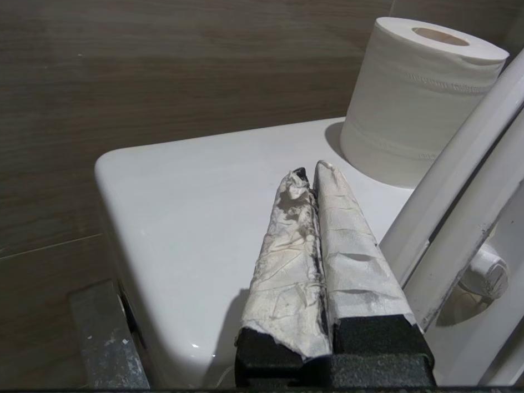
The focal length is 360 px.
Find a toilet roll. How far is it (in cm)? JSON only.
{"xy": [429, 70], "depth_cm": 24.0}
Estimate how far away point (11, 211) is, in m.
0.34
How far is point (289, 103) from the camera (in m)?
0.45
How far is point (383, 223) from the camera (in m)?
0.25
